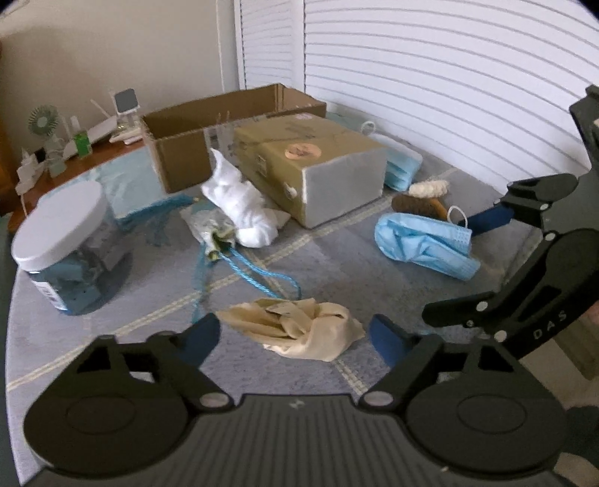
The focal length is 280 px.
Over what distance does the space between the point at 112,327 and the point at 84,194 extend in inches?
4.29

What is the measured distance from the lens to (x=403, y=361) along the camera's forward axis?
0.077m

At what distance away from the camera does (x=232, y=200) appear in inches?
7.71

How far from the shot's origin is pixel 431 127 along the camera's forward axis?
14.02 inches

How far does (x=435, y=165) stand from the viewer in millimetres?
332

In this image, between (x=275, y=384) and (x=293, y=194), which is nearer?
(x=275, y=384)

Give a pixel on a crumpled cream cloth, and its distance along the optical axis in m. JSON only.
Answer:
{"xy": [300, 328], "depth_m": 0.140}

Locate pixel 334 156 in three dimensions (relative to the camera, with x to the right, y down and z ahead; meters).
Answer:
(0.030, -0.077, 0.212)

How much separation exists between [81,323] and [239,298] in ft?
0.449

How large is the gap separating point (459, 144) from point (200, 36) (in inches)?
36.04

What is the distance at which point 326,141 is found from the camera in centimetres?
23.1

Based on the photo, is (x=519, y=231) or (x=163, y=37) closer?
(x=519, y=231)

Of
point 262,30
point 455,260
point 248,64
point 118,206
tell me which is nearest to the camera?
point 455,260

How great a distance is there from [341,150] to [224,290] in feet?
0.476

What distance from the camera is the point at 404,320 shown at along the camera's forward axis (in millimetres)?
170

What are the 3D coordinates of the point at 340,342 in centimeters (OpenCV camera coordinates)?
(2.3, 4.7, 14.2)

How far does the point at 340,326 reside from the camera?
0.139 m

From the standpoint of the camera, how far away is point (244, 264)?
0.693 feet
